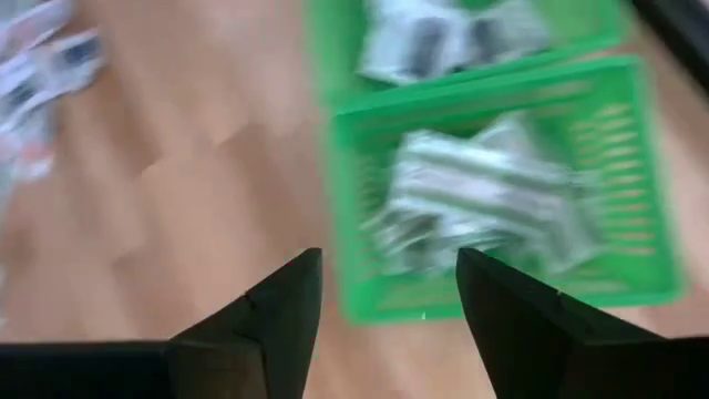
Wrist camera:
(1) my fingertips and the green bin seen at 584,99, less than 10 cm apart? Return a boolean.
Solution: false
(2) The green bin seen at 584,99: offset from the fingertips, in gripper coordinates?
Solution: 11.0 cm right, then 3.9 cm up, then 10.2 cm forward
